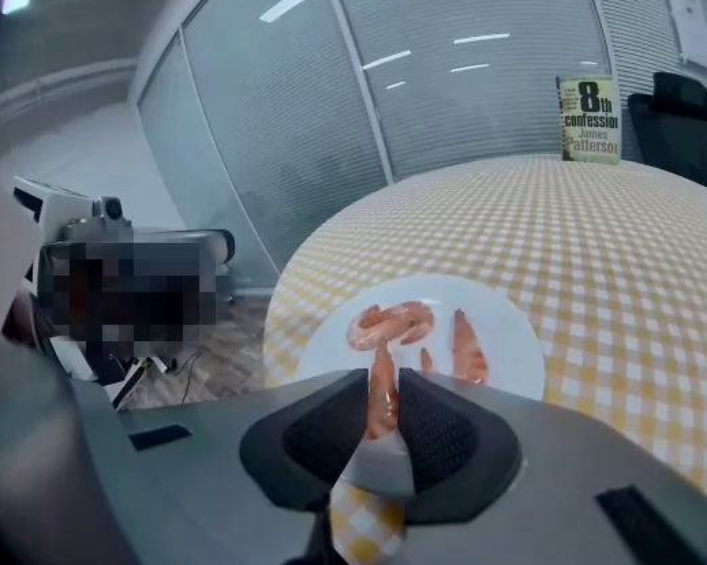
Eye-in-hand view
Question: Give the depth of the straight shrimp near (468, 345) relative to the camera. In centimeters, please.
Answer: Around 11.1 cm.

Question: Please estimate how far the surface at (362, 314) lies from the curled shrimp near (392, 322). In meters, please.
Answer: About 0.028 m apart.

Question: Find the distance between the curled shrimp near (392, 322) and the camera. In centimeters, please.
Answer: It's roughly 14.8 cm from the lens.

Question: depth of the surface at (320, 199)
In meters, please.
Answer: About 1.107 m from the camera.

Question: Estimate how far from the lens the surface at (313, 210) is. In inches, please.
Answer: Around 46.1 in.

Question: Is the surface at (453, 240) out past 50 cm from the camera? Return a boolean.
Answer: false

